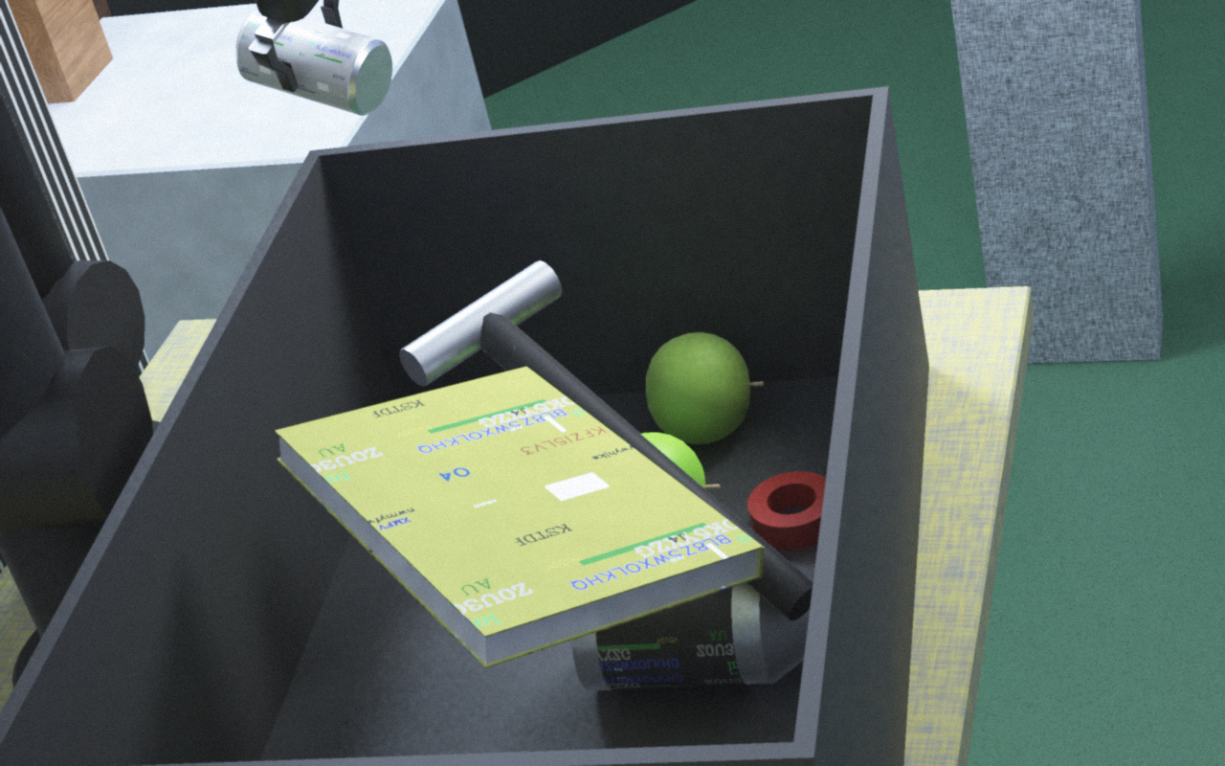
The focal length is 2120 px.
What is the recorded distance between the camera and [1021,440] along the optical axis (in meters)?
2.778

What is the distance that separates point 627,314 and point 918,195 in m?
1.932

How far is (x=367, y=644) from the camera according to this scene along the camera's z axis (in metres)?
1.355

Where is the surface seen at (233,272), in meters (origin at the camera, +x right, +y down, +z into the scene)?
(-0.416, -0.122, 2.331)

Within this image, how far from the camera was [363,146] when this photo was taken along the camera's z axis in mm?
1451

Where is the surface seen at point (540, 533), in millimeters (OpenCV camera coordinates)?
(-38, 79, 1110)

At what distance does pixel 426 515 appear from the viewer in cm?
112.4

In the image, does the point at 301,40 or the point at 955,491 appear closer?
the point at 955,491

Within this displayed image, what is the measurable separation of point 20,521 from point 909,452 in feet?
1.771

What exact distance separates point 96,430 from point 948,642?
51.4 centimetres

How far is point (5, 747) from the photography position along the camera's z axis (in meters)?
1.006

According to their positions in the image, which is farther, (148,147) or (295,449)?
(148,147)

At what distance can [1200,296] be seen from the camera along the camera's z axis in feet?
9.725

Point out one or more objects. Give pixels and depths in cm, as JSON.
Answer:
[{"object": "book", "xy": [515, 513], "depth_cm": 112.8}]

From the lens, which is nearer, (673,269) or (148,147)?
(673,269)

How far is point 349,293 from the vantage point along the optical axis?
4.891ft

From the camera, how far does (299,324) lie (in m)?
1.397

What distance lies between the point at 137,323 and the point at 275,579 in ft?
0.842
